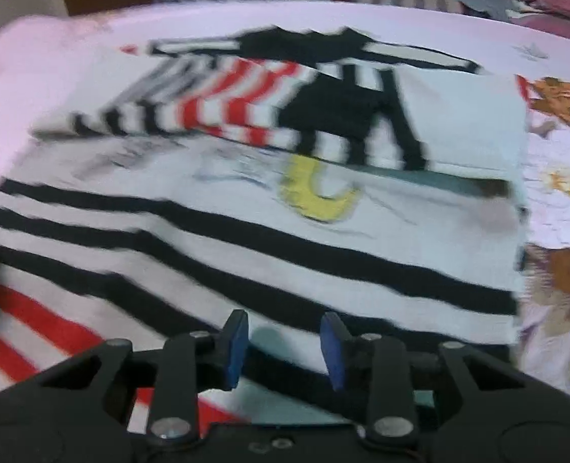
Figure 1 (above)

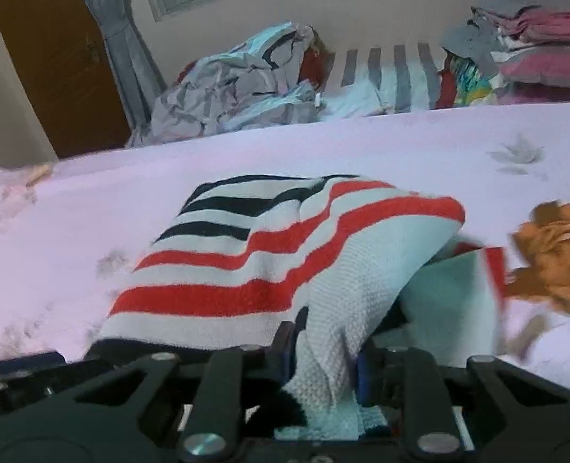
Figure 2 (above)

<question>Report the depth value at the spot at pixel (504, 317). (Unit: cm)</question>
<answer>21.6 centimeters</answer>
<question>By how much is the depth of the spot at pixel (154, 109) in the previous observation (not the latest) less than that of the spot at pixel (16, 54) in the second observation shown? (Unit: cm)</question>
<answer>155.3 centimeters</answer>
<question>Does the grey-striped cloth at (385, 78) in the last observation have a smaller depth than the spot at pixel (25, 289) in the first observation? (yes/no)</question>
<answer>no</answer>
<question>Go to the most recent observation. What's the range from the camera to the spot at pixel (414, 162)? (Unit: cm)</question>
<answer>36.0 centimeters</answer>
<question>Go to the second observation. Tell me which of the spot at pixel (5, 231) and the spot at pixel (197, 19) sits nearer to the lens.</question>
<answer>the spot at pixel (5, 231)</answer>
